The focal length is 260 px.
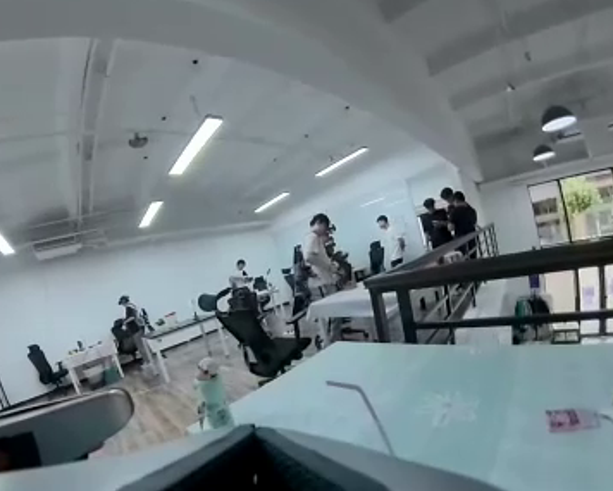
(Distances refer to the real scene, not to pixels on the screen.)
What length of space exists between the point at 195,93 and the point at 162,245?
3.505 meters

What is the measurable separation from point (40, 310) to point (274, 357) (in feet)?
16.736

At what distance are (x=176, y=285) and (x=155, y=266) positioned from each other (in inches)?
24.39

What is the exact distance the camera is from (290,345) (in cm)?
212.8

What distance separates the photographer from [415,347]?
2.959ft

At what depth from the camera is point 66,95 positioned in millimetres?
1785

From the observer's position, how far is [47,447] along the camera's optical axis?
62 millimetres

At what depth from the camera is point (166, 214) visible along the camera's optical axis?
5278 millimetres

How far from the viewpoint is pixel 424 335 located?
1781mm

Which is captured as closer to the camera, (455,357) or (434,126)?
(455,357)

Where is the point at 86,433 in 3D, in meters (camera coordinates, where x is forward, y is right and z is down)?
(0.084, -0.114, 0.094)

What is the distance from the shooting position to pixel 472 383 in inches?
22.41

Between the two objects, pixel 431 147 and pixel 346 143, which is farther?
pixel 346 143

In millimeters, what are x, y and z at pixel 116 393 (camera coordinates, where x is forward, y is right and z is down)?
(110, -110, 83)

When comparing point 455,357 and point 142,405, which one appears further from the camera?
point 142,405

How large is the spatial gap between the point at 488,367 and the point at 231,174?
562.8 cm

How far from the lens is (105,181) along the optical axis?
360.5cm
